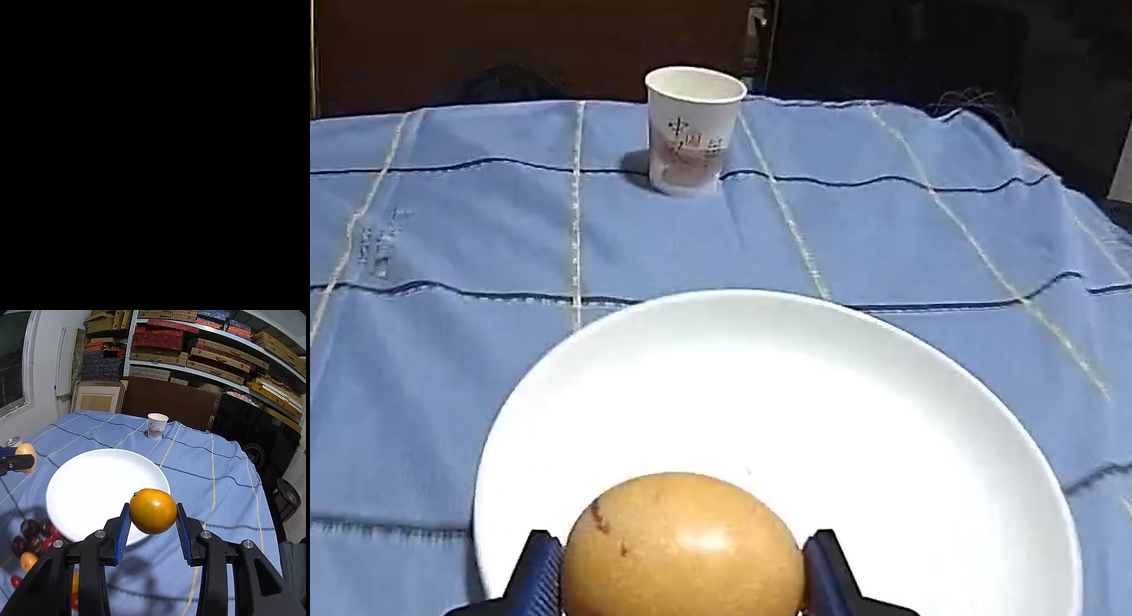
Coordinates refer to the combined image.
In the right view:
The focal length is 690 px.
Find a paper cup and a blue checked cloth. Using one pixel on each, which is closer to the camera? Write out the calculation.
Paper cup: pixel (690, 132), depth ~ 46.0 cm
Blue checked cloth: pixel (355, 371), depth ~ 33.4 cm
Compare the depths: 33.4 < 46.0
Answer: blue checked cloth
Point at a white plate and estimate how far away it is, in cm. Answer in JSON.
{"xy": [803, 404], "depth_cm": 34.4}
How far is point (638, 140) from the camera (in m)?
0.560
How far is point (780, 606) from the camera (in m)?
0.108
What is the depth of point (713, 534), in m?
0.109
